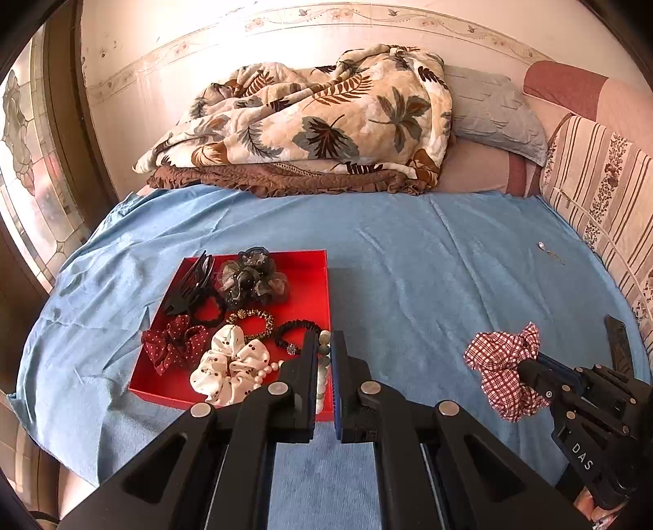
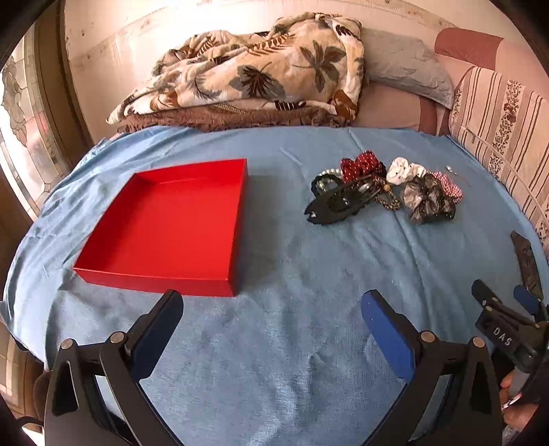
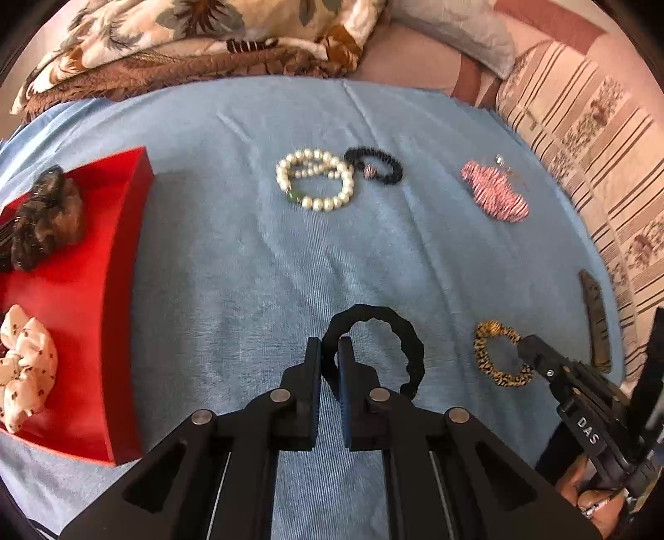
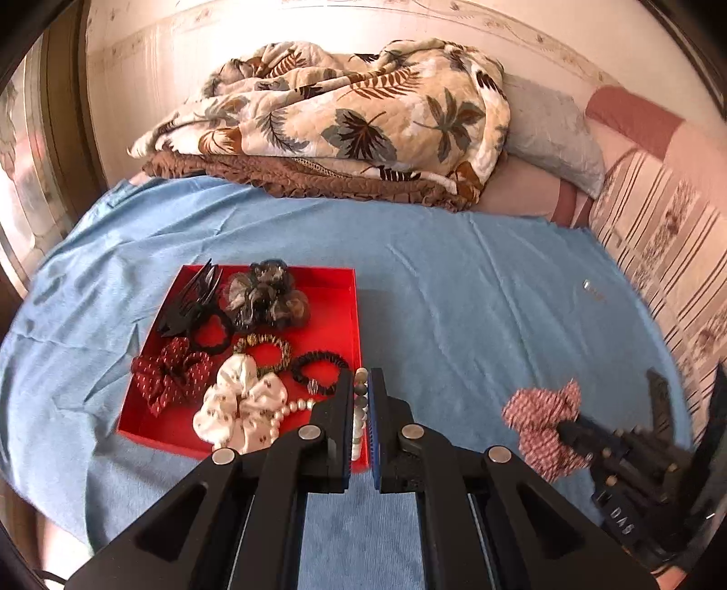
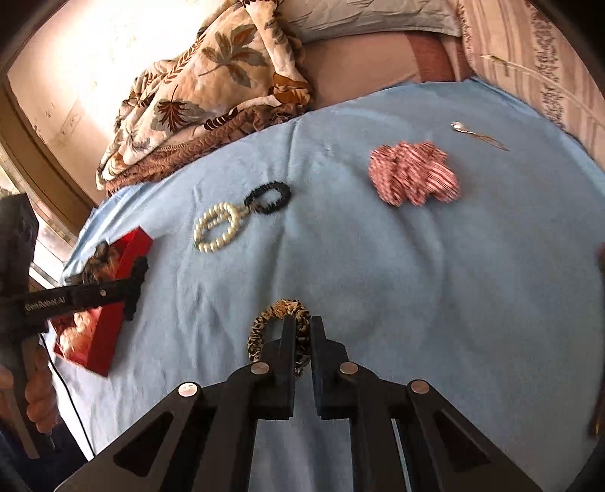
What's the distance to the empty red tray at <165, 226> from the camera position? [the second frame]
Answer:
28.4 cm
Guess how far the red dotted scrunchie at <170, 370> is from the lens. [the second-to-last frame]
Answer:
22.3 cm
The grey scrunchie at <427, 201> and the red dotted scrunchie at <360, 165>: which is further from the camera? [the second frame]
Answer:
The red dotted scrunchie
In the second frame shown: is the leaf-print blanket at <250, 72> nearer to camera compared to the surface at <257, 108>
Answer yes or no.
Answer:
Yes
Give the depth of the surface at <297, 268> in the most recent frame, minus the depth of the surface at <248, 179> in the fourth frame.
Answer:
-32.9 cm
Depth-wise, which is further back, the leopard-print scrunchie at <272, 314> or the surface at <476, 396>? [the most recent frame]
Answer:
The leopard-print scrunchie at <272, 314>
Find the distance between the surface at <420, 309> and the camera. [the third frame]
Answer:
18.0 cm
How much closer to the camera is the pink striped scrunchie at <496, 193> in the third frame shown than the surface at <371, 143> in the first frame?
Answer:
26.1 cm
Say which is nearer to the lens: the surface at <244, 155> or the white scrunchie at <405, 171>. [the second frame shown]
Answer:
The white scrunchie at <405, 171>
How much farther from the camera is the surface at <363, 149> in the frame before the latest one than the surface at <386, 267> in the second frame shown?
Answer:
23.7 cm
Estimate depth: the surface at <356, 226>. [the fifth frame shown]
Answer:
18.8 cm
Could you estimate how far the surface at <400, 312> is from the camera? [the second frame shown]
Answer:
18.2 cm
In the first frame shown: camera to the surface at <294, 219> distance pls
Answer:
50.0 cm
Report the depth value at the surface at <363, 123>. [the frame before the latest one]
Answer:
43.8 cm
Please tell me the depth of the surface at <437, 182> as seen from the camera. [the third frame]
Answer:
25.5 cm
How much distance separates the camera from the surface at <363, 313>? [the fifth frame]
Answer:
14.5 cm
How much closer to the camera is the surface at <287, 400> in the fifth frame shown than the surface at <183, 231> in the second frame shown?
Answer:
21.2 cm
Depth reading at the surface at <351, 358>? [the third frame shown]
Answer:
10.3 cm
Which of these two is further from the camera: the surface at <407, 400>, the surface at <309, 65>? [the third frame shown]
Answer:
The surface at <309, 65>
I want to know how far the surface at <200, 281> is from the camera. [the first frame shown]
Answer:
32.8 cm
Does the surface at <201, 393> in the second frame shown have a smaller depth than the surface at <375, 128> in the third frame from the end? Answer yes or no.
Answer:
Yes
